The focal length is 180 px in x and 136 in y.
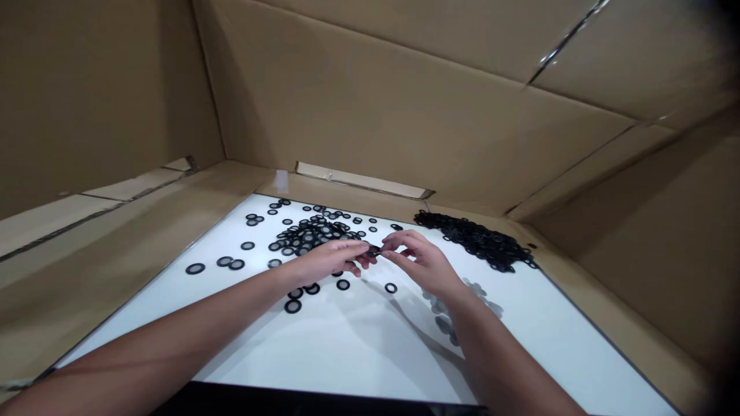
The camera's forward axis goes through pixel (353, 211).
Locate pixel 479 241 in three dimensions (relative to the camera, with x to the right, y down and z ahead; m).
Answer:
(0.354, 0.112, 0.512)

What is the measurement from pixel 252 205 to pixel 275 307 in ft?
1.017

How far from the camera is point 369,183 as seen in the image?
0.708 metres

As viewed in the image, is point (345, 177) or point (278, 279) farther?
point (345, 177)

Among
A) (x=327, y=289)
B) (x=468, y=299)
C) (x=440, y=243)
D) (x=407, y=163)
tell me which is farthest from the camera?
(x=407, y=163)

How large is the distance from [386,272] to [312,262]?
0.191 metres

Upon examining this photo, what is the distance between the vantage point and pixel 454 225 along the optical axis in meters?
0.558

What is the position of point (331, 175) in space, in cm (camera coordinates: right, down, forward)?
(-8.6, -18.7, 69.7)

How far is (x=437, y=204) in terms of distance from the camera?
683 mm

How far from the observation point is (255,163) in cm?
61.5

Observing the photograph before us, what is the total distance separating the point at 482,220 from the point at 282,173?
74.1cm

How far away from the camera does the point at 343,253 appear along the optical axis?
25.9cm

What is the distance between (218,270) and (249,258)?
4.9 cm

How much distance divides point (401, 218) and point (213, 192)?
0.516 meters

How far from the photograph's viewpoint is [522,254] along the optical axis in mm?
524

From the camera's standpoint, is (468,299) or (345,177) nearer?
(468,299)

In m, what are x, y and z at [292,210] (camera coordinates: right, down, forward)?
(-0.159, -0.003, 0.476)

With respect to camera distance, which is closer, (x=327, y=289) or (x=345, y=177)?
(x=327, y=289)

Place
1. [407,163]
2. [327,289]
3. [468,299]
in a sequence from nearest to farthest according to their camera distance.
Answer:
[468,299] → [327,289] → [407,163]

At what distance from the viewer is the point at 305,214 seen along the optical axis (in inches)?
18.57

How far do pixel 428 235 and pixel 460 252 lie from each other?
3.91 inches

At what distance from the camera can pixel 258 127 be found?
54.4 centimetres

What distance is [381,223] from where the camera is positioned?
0.520 m
